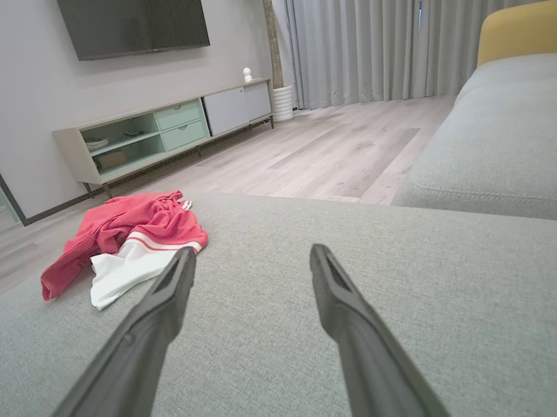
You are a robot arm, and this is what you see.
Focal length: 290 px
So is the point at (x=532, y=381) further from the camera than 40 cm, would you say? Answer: No
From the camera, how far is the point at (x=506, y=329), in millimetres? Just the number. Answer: 195
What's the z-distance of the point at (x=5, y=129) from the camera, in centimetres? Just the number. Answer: 156.9
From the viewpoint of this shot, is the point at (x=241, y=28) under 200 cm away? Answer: No
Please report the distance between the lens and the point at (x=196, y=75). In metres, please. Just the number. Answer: 2.660
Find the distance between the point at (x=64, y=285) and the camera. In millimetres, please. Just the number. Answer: 330
